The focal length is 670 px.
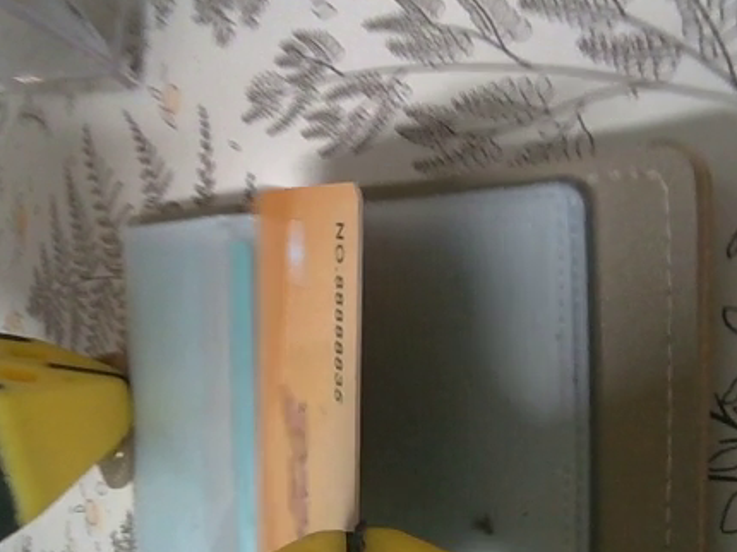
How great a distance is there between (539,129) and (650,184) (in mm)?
20

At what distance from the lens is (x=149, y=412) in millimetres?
171

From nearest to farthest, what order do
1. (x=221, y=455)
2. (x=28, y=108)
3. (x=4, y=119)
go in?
(x=221, y=455)
(x=28, y=108)
(x=4, y=119)

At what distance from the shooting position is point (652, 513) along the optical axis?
0.299 feet

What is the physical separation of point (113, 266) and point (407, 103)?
124mm

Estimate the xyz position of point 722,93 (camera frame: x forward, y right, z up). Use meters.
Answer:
(0.086, 0.044, 0.023)

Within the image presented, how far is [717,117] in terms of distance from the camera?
3.40 inches

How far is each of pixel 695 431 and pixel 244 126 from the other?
0.375 feet

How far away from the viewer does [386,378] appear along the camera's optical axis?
120mm

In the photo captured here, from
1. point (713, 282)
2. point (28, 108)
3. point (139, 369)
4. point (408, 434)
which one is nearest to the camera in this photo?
point (713, 282)

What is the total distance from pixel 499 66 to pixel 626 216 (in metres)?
0.03

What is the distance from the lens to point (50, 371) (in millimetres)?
171

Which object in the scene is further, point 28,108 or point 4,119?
point 4,119

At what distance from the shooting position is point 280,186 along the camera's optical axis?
0.15 metres

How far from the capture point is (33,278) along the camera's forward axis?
258 millimetres

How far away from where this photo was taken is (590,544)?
9.5cm

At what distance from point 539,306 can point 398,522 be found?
0.05 metres

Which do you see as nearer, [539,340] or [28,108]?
[539,340]

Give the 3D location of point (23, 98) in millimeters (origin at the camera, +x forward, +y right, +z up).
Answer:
(261, -136, 70)

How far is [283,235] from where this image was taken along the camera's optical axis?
0.356 ft

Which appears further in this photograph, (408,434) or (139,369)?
(139,369)

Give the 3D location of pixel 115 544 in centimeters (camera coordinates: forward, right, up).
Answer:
(21.2, -8.3, -8.8)

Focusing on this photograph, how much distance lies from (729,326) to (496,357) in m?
0.03
